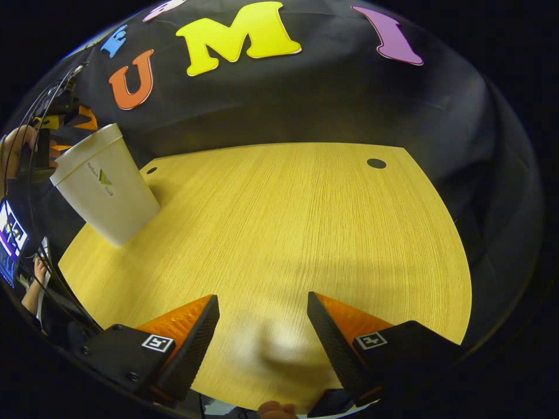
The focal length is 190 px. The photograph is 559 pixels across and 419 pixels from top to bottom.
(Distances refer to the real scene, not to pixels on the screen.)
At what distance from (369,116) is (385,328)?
56.1cm

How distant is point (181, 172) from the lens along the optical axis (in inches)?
22.07

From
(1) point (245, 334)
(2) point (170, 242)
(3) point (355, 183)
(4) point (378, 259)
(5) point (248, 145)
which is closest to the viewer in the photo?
(1) point (245, 334)

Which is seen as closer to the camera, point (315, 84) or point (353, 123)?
point (315, 84)

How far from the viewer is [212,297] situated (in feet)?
0.427

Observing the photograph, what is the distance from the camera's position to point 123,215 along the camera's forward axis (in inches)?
12.62

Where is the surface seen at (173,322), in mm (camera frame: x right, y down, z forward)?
(-66, 82, 84)

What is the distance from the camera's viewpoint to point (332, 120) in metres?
0.477

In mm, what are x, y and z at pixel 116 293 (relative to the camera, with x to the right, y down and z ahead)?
(-331, 196, 232)

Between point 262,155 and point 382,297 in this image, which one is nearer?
point 382,297

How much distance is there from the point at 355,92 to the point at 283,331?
0.603m

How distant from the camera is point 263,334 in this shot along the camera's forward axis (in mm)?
183

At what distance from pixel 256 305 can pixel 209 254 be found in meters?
0.133

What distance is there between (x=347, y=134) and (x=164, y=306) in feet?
2.160

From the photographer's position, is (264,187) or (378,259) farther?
(264,187)

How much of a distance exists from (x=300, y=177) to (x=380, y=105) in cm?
35.1

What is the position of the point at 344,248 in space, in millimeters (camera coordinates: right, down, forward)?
(100, 66, 267)

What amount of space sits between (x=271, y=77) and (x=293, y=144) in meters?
0.262

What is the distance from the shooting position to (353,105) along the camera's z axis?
41.6 cm

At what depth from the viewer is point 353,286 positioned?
0.217 m

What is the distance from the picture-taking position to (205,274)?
26.3 cm

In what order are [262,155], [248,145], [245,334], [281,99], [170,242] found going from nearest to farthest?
1. [245,334]
2. [170,242]
3. [281,99]
4. [262,155]
5. [248,145]

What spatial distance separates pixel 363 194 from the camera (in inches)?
13.77
